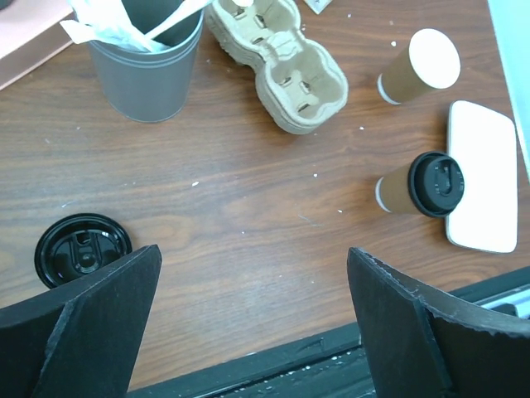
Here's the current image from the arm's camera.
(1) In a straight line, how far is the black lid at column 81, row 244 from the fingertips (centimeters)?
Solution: 28.2 centimeters.
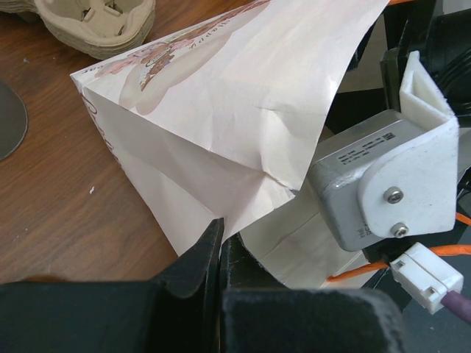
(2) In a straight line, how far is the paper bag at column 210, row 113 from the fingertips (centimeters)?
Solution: 5.7 centimeters.
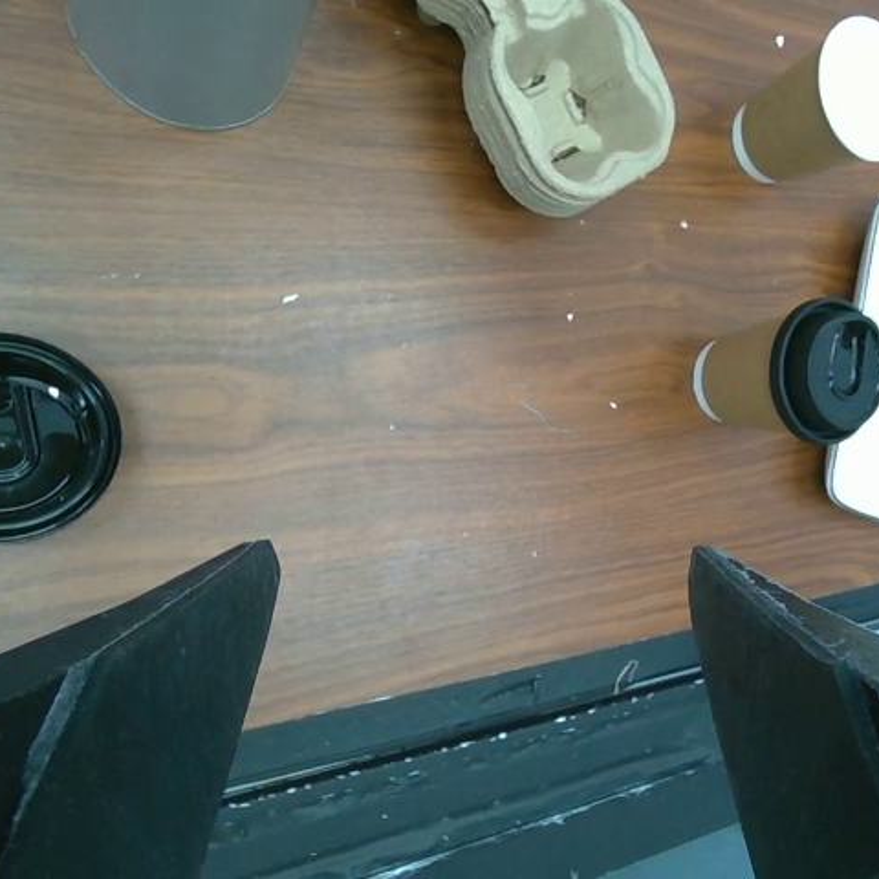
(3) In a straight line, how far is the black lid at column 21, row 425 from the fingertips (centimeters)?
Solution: 27.0 centimeters.
